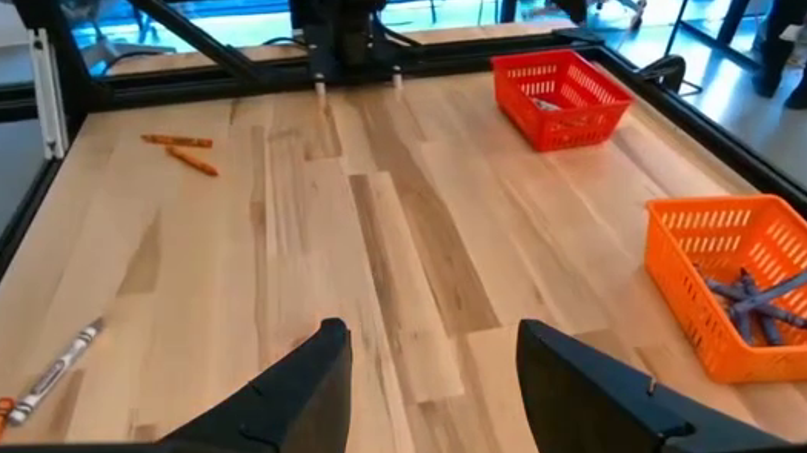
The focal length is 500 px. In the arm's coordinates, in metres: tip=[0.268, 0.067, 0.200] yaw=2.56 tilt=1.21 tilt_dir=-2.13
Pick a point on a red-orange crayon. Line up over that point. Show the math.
Red-orange crayon: at (5, 406)
Going straight down, the gripper lands: below the picture
Offset right in the picture ≈ -0.284 m
Offset up in the picture ≈ 0.108 m
Picture right, in the arm's axes = (cos(yaw), sin(yaw)) = (cos(2.56), sin(2.56)) = (-0.836, 0.549)
Picture up, in the arm's axes = (-sin(yaw), cos(yaw)) = (-0.549, -0.836)
Move = offset right × picture right + offset up × picture up = -0.284 × (-0.836, 0.549) + 0.108 × (-0.549, -0.836) = (0.178, -0.246) m
Target = tip + move = (0.268, 0.067) + (0.178, -0.246) = (0.446, -0.179) m
Distance to move = √(0.178² + (-0.246)²) = 0.304 m
Lined up before moving (within 0.02 m)? 0.304 ≥ 0.02, so no
